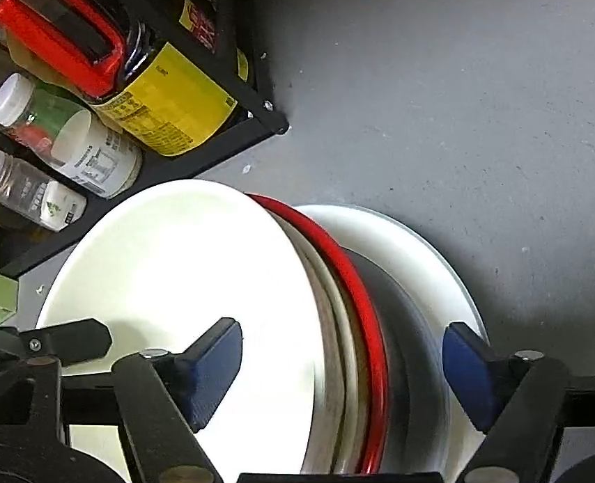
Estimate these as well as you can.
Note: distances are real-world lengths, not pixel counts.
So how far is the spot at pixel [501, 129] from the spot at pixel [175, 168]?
around 23.1cm
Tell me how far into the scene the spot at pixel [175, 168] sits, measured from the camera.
around 37.5cm
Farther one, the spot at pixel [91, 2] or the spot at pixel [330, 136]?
the spot at pixel [330, 136]
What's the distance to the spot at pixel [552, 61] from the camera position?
around 26.3cm
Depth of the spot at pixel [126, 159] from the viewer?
around 40.3cm
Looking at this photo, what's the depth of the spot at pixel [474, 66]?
around 29.0cm
